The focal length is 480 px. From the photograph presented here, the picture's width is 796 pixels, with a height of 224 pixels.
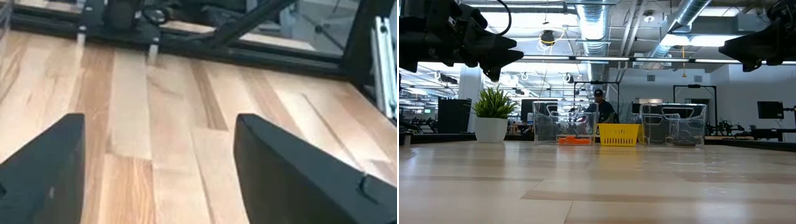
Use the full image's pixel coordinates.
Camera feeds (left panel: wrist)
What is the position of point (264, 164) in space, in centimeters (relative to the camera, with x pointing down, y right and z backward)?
(0.9, 1.2, -9.4)

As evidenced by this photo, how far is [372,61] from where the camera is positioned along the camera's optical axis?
75.6cm

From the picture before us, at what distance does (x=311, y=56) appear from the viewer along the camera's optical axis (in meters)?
0.810

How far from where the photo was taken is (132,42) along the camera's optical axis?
704mm

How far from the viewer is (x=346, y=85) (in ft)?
2.557

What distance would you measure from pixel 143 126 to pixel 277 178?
0.434 meters

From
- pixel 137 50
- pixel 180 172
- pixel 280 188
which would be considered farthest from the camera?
pixel 137 50

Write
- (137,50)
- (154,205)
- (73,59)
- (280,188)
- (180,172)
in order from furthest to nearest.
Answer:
(137,50)
(73,59)
(180,172)
(154,205)
(280,188)

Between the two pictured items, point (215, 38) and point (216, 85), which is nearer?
point (216, 85)

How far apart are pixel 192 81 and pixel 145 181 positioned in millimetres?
252

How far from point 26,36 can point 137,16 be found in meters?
0.169

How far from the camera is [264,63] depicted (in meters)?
0.760

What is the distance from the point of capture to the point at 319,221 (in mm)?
77

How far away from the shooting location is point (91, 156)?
442 millimetres

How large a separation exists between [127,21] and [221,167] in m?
0.317

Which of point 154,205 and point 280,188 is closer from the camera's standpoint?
point 280,188

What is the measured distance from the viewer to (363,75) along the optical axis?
0.772 m

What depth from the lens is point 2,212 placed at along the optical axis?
0.061 metres

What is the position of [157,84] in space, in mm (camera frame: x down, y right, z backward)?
(-36, -54, -625)

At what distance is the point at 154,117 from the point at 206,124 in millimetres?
60

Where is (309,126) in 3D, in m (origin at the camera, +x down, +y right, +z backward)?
(0.015, 0.129, -0.610)

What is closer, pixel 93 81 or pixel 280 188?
pixel 280 188

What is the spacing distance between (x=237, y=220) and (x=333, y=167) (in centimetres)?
33.9
